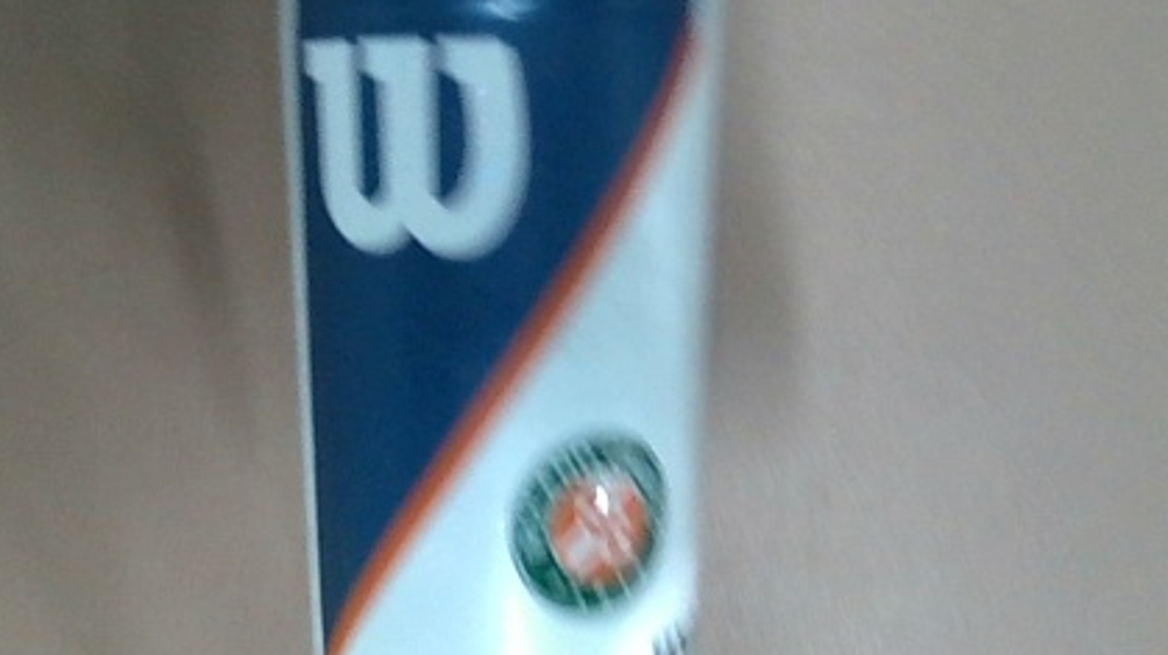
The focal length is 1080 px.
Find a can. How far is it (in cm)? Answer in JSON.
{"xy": [497, 51], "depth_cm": 13.9}
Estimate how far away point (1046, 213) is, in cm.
21.7
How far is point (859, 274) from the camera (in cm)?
22.4
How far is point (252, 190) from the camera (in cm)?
22.7
